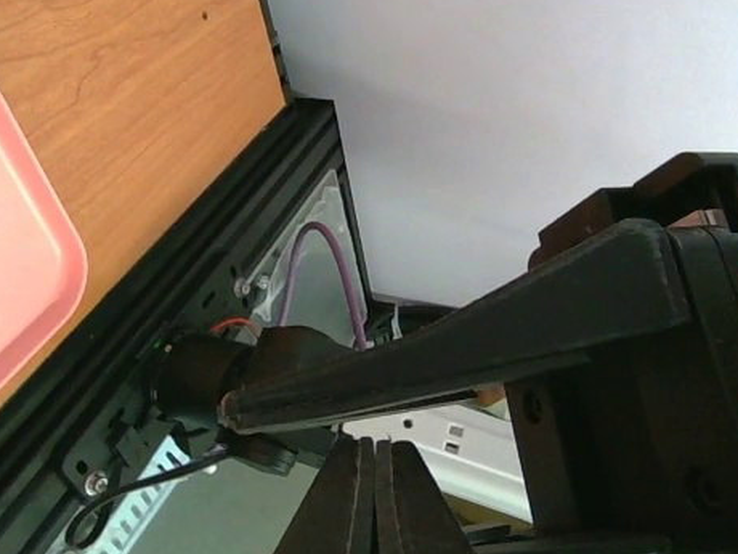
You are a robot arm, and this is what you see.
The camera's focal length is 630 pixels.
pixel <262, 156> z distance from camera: 545 millimeters.
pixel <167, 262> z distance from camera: 445 millimeters.
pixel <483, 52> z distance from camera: 543 millimeters.
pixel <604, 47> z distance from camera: 504 millimeters.
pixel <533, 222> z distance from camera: 652 millimeters.
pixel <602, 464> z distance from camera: 138 millimeters.
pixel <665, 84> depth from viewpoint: 507 millimeters.
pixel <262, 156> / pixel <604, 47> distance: 301 millimeters.
